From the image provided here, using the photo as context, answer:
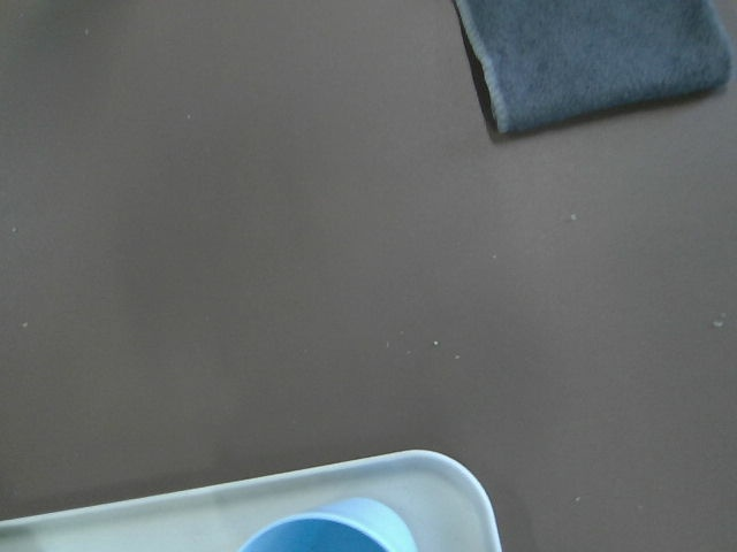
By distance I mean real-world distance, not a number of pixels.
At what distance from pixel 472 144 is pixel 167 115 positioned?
187mm

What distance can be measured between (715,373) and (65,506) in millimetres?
341

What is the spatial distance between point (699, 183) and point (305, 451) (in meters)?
0.243

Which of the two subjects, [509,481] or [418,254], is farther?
[418,254]

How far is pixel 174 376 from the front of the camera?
0.294 m

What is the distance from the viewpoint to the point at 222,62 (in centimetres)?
33.1

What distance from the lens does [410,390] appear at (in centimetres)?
27.2

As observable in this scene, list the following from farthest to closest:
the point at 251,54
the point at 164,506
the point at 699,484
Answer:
1. the point at 251,54
2. the point at 164,506
3. the point at 699,484

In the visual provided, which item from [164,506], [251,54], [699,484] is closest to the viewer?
[699,484]

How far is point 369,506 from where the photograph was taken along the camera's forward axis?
0.247 m

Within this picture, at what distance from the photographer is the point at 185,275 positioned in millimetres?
305

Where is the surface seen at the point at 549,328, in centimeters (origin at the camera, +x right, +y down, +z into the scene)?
(9.0, 2.7, 26.7)

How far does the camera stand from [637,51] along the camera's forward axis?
0.277 metres

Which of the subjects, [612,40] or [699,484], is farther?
[612,40]

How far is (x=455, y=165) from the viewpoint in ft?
0.959

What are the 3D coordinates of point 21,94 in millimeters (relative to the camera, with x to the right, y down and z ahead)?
(-231, -119, 351)

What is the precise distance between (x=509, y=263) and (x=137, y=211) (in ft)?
0.716

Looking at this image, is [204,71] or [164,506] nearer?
[164,506]

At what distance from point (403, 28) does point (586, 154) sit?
13.0 centimetres

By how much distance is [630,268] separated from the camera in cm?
26.6

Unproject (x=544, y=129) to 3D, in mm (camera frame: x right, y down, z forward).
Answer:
(94, -79, 288)

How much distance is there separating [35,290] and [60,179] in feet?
0.231

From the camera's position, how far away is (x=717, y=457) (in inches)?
9.57
